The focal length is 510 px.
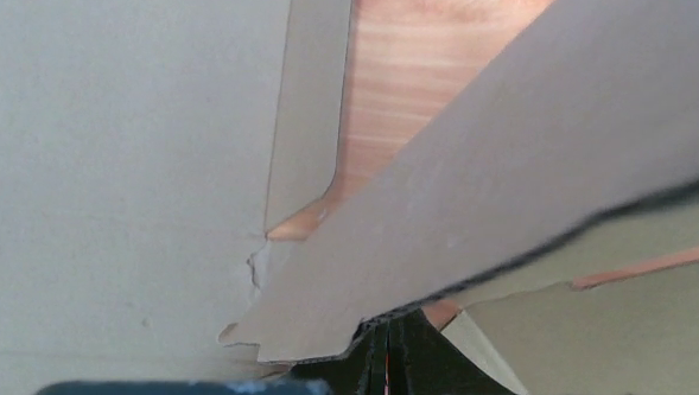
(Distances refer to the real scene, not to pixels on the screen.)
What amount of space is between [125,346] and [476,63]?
9.19 inches

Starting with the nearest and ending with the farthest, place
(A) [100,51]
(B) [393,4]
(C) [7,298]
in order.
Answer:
(C) [7,298] < (A) [100,51] < (B) [393,4]

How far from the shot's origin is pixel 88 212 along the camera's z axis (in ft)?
0.789

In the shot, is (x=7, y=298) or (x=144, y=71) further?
(x=144, y=71)

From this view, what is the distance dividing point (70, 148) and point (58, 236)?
4.1cm

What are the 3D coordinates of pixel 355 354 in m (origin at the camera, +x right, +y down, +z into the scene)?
(0.001, 0.028, 0.090)

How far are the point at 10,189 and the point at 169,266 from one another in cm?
7.6

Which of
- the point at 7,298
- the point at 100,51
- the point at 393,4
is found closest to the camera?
the point at 7,298

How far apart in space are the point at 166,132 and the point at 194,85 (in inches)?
1.07

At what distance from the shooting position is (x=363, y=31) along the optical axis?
288 millimetres

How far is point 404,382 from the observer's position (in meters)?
0.077

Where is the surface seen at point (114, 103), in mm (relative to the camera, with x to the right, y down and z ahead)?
(-110, -44, 254)

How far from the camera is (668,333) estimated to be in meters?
0.185

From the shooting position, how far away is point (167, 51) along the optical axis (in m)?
0.265

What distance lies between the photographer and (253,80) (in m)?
0.269

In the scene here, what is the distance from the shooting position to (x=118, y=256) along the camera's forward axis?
0.780 ft

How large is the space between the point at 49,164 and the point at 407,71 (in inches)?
7.15

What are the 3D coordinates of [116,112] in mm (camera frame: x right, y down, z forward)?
(-109, -40, 253)

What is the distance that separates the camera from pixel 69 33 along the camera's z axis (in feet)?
0.851

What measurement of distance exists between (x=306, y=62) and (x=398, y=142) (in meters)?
0.064

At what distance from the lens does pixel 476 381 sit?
77 millimetres

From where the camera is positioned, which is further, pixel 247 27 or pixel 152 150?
pixel 247 27

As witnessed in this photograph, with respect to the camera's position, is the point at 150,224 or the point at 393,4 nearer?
the point at 150,224
